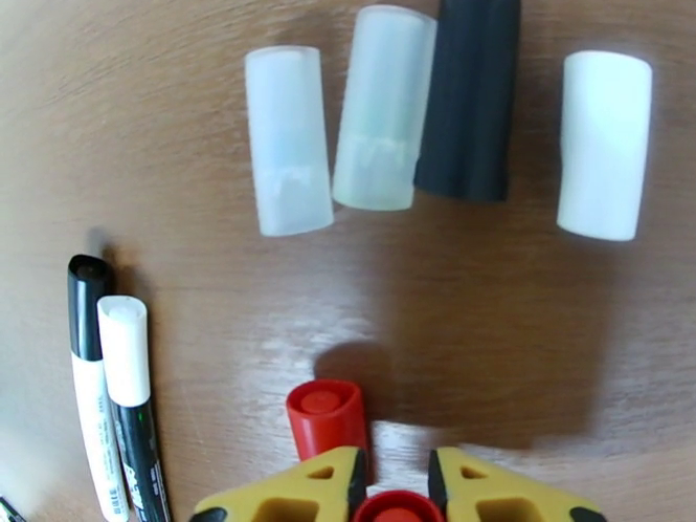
Prompt: Moving from the black cap @ [461, 165] to the fitted white cap @ [606, 111], does the horizontal pixel coordinate increase?
A) no B) yes
Response: B)

Prompt: In a top-bottom mirrored copy of this photo, which side shows the fitted white cap @ [606, 111], right or left?
A) right B) left
Response: A)

Prompt: A robot computes the horizontal offset from the red cap @ [327, 416] to the black cap @ [461, 165] in image pixels, with x increasing rightward. Is that offset negative or positive?
A) negative B) positive
Response: B)

Prompt: Cutting away the image from the top down, is the red cap @ [327, 416] gone before the fitted white cap @ [606, 111]?
A) yes B) no
Response: B)

